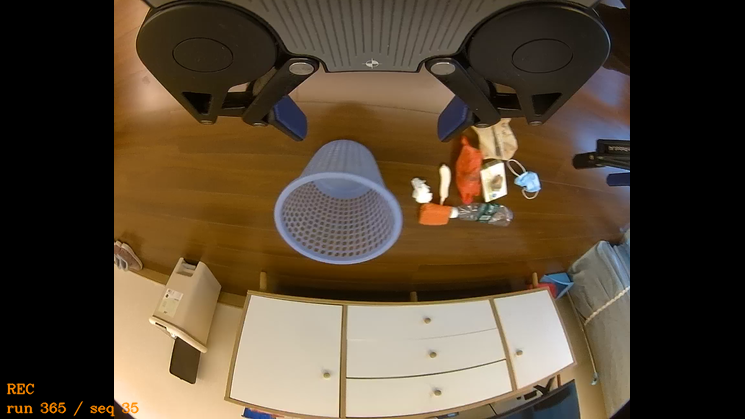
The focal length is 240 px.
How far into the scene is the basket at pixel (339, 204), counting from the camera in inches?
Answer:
I'd say 23.9 in.
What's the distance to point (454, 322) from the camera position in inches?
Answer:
31.2 in, roughly.
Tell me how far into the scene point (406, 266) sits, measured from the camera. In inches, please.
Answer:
Roughly 35.0 in from the viewpoint.
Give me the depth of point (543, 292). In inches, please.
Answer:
The depth is 34.8 in.
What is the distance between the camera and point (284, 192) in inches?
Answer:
The depth is 14.9 in.
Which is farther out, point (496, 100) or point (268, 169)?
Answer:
Point (268, 169), I'd say.
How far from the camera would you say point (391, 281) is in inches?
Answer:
That's 37.8 in.
